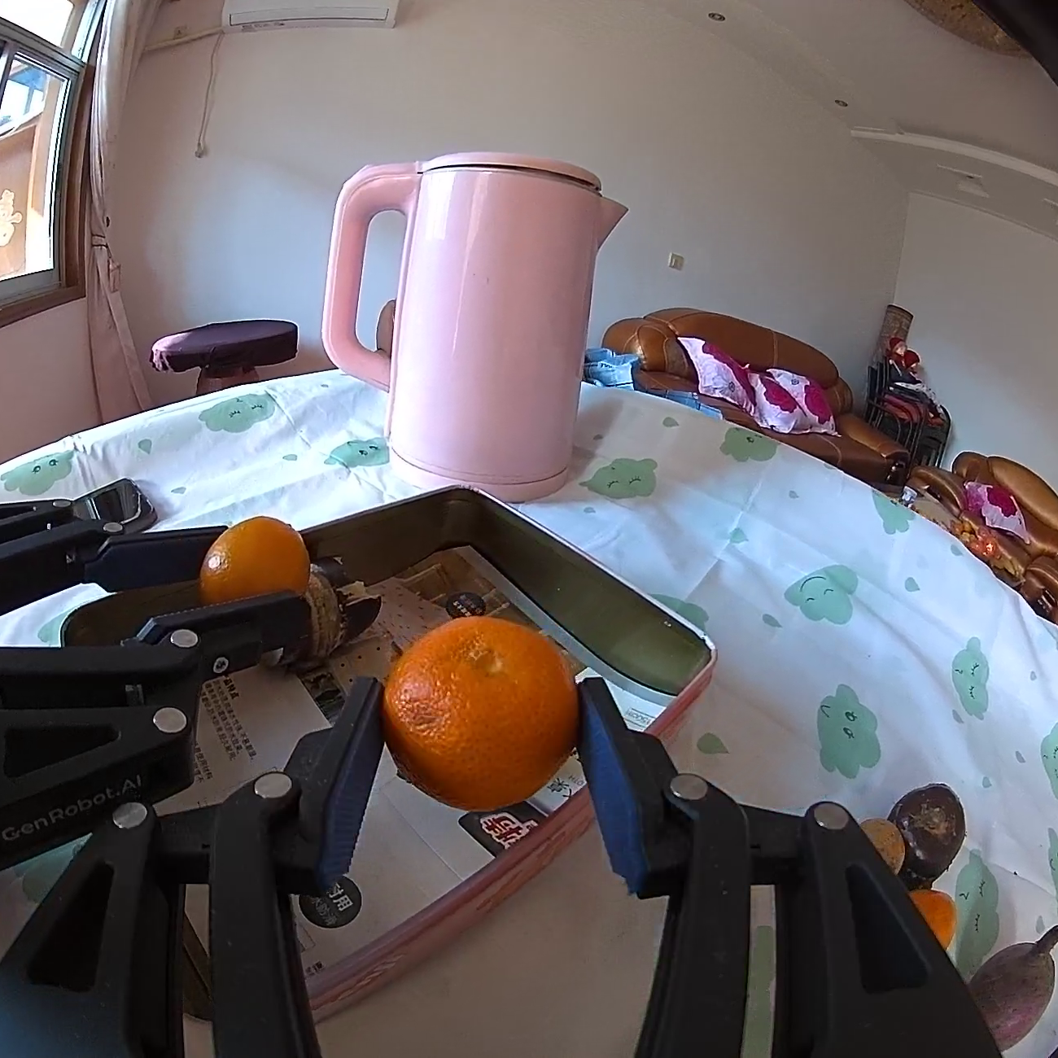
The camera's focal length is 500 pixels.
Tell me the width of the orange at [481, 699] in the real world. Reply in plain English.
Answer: Probably around 42 mm.
